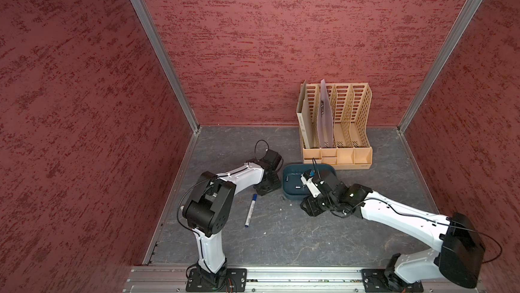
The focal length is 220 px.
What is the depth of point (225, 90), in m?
1.08
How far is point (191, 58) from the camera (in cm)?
95.9
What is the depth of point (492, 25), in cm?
72.1
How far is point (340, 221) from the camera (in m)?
0.90
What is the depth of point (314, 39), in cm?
88.3
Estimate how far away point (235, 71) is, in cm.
99.5
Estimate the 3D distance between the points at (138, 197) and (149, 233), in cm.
17.2
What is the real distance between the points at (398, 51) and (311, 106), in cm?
44.5
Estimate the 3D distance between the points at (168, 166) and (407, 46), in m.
1.19
